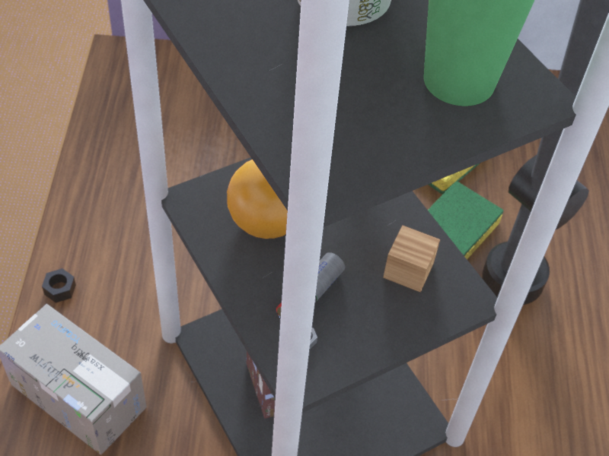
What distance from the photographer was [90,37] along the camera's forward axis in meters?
2.497

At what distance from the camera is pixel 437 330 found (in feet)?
2.586

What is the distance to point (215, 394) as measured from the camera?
1.006m

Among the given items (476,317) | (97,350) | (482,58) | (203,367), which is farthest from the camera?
(203,367)

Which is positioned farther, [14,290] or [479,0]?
[14,290]

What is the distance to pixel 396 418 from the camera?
1.000 m

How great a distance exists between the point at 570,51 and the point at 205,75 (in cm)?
36.0

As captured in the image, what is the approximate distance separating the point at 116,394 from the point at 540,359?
469 mm

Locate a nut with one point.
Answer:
(56, 279)

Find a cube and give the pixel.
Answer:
(411, 258)

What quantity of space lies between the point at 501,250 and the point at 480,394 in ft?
0.838

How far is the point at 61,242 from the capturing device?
3.703 ft

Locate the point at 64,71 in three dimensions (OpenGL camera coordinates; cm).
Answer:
(-61.1, 40.0, -241.5)

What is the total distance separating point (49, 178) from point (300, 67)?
185.1 centimetres

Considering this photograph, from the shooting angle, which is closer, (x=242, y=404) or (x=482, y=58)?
(x=482, y=58)

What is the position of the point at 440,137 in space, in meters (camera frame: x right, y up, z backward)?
(0.085, 0.056, -0.593)

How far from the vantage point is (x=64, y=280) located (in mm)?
1089

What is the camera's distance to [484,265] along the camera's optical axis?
1.122 metres

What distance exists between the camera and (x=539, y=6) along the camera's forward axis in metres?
1.439
